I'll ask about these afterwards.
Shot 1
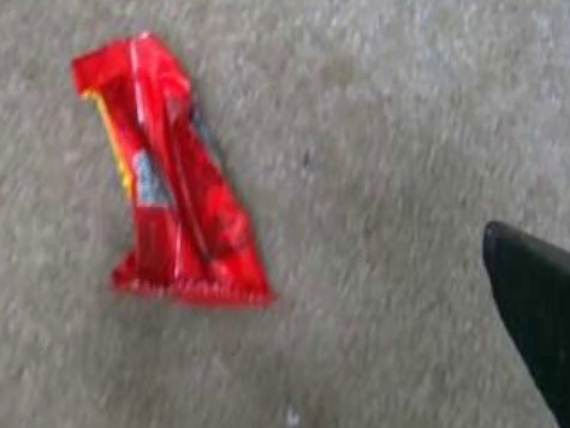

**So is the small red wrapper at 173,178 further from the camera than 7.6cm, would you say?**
Yes.

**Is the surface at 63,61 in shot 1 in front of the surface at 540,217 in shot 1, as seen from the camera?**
Yes.

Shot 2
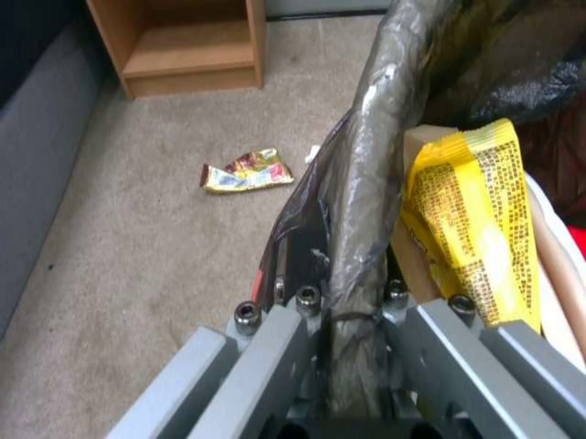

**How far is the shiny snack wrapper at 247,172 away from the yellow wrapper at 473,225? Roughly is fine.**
56cm.

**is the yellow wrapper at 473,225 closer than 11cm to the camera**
No.

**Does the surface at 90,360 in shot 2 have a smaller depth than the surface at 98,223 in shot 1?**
No.

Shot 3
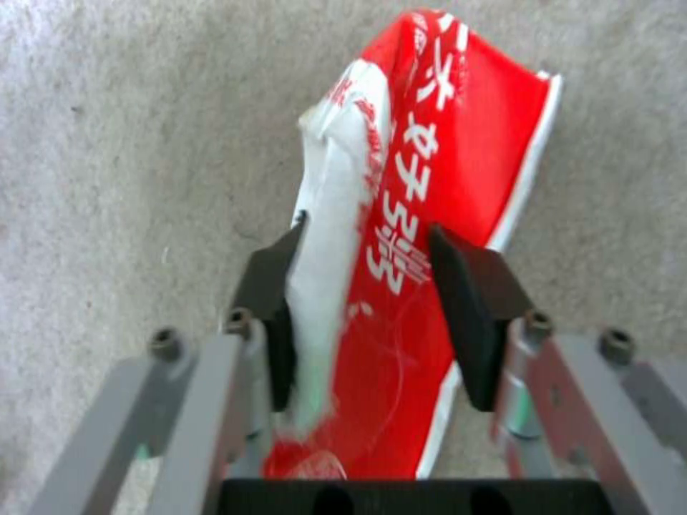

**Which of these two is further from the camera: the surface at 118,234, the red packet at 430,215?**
The surface at 118,234.

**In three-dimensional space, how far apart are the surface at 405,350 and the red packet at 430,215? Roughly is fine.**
4cm.

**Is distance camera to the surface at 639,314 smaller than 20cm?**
Yes.

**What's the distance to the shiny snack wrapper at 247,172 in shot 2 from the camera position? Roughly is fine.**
67cm.

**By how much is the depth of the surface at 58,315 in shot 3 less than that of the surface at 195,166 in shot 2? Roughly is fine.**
49cm.

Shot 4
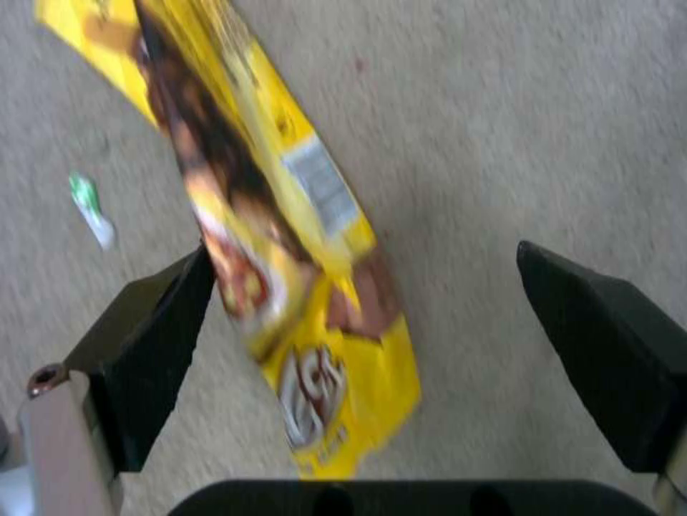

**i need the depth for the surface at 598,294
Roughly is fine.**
9cm.

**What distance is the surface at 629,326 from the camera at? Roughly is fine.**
8cm.

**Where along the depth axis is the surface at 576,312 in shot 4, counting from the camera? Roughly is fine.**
9cm.

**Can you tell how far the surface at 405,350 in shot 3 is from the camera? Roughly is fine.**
14cm.

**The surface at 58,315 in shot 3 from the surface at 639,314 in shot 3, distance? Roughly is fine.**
33cm.

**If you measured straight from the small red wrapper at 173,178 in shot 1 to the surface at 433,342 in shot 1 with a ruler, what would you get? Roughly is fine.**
10cm.

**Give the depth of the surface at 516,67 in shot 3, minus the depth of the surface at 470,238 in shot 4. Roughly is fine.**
-4cm.

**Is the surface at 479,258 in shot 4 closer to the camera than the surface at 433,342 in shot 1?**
Yes.

